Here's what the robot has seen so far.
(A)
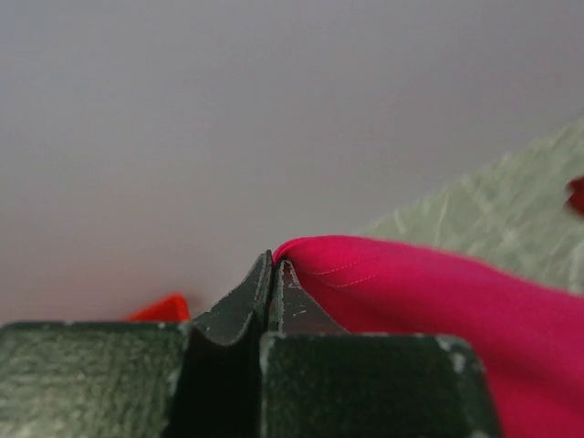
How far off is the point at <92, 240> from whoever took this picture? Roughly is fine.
roughly 20 inches
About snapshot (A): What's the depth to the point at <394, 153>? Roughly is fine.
roughly 23 inches
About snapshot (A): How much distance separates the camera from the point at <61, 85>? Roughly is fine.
roughly 15 inches
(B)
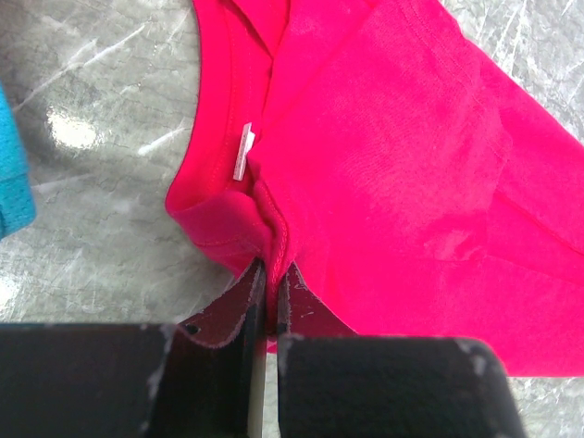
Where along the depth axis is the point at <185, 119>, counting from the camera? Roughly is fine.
roughly 7 inches
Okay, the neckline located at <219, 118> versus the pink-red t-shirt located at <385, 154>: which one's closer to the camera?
the neckline
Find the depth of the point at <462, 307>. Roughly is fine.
roughly 12 inches
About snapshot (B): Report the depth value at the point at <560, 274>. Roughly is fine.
roughly 15 inches
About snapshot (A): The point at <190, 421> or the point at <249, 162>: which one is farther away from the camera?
the point at <249, 162>
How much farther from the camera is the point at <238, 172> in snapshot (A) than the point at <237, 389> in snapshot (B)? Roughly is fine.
18 inches
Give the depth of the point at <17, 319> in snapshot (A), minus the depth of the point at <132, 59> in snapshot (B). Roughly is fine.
15 inches
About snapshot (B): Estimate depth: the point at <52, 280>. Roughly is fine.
roughly 6 inches
